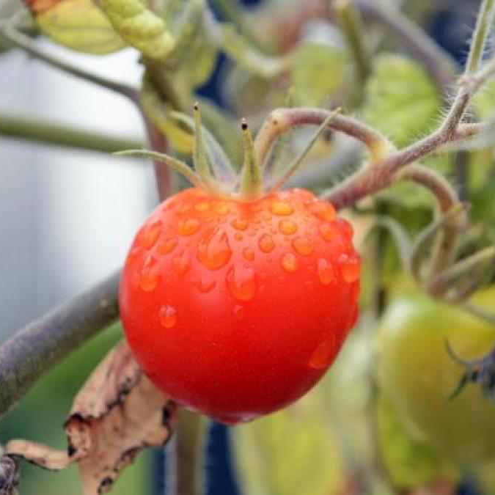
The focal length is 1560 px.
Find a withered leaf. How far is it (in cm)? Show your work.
Position in the image: (106, 424)
Edges: (53, 469), (152, 383)
Span in the image = √((152 - 53)² + (469 - 383)²) = 131 px
True span ≈ 2.9 cm
Depth = focal length · true span / span in the image = 1560 · 2.9 / 131 = 34.5 cm
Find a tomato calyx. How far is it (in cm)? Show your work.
Position in the image: (221, 162)
Edges: (115, 153), (302, 163)
Span in the image = √((302 - 115)² + (163 - 153)²) = 187 px
True span ≈ 3.9 cm
Depth = focal length · true span / span in the image = 1560 · 3.9 / 187 = 32.5 cm
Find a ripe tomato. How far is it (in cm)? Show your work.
Position in the image: (240, 298)
Edges: (136, 355), (350, 237)
Span in the image = √((350 - 136)² + (355 - 237)²) = 244 px
True span ≈ 4.9 cm
Depth = focal length · true span / span in the image = 1560 · 4.9 / 244 = 31.3 cm
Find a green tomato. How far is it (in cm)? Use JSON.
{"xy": [440, 373], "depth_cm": 43.9}
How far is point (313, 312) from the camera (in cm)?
31.3
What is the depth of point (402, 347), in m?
0.447
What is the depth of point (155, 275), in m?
0.316
